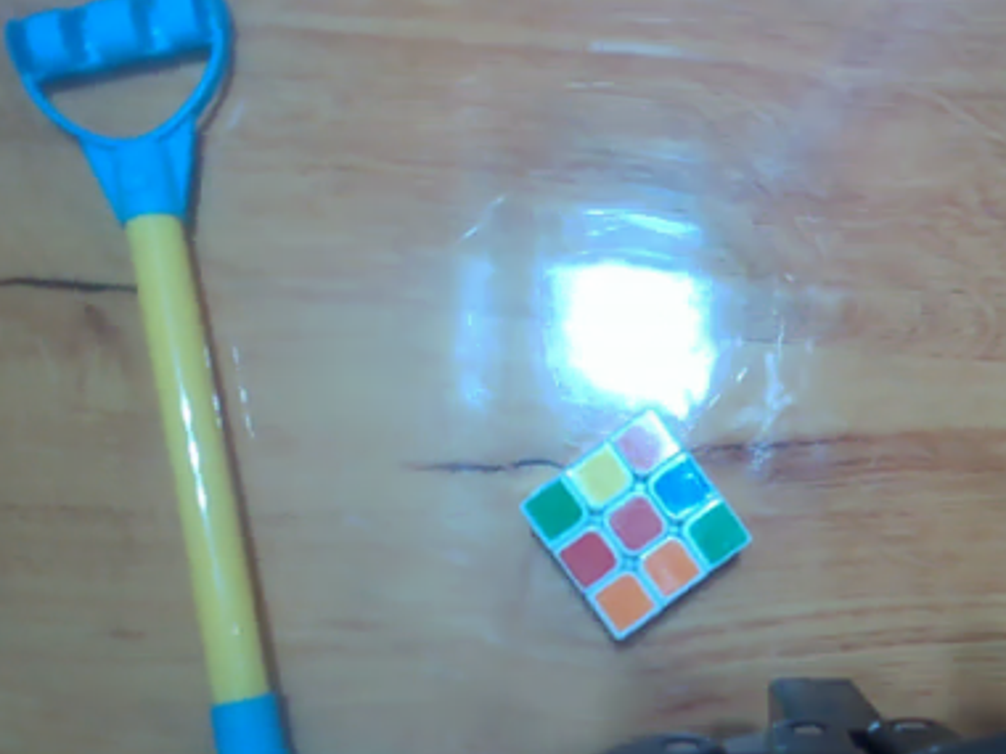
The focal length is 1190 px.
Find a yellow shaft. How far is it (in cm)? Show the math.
Location: (189, 398)
Edge pixels: (153, 214), (243, 698)
Span in the image = √((243 - 153)² + (698 - 214)²) = 492 px
Actual span ≈ 17.3 cm
Distance from the camera = focal length · actual span / span in the image = 1190 · 17.3 / 492 = 41.8 cm
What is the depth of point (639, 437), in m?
0.388
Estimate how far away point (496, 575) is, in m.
0.442
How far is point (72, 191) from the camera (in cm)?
44.9
